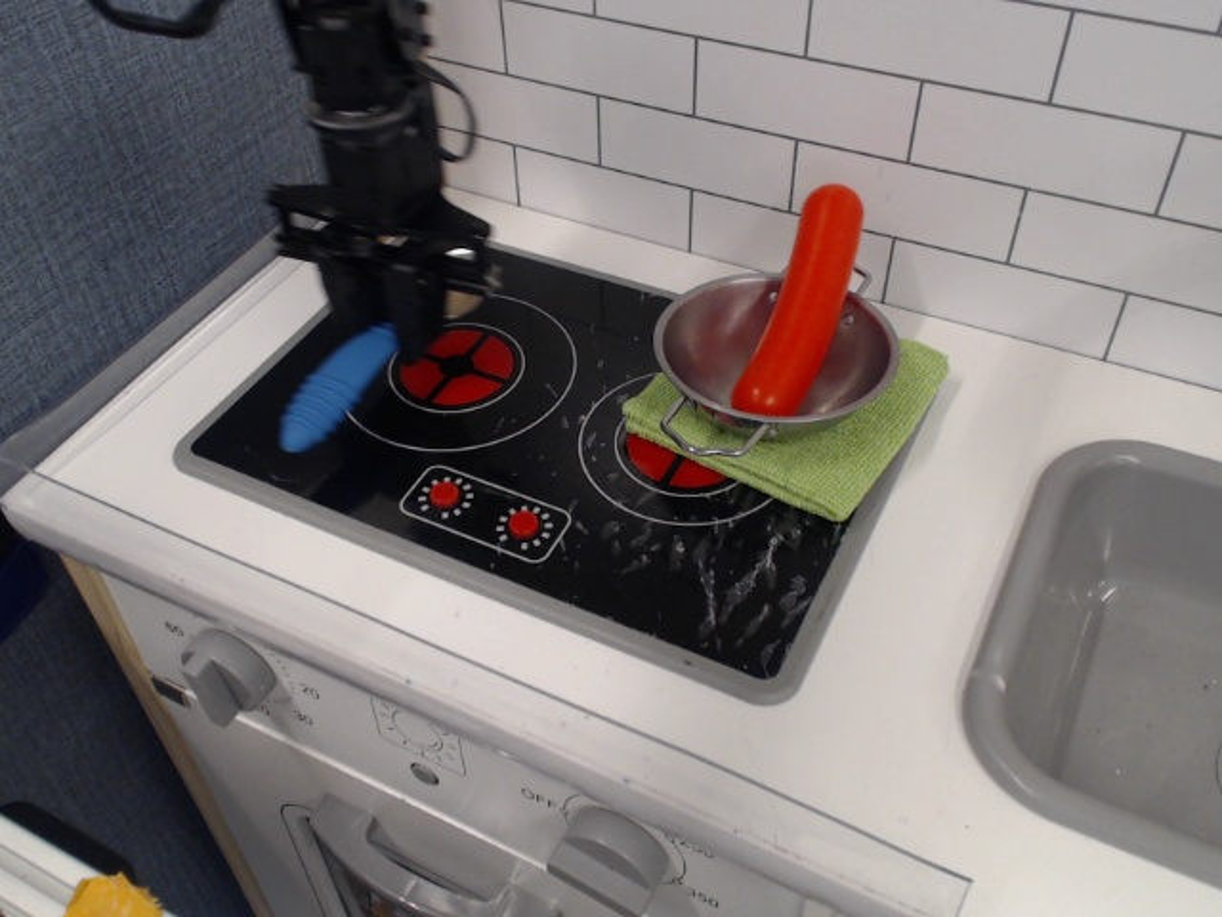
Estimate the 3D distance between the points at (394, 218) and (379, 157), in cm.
2.6
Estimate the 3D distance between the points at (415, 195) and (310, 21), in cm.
7.9
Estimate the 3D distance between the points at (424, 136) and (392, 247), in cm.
4.7
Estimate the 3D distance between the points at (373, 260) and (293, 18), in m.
0.098
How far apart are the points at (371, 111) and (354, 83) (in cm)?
1.2
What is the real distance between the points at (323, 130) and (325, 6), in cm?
4.3
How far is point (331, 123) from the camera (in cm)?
42.5
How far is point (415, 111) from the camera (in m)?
0.451
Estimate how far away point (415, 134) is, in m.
0.455
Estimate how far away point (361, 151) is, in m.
0.438
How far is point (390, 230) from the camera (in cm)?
45.6
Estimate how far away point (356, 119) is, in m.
0.425
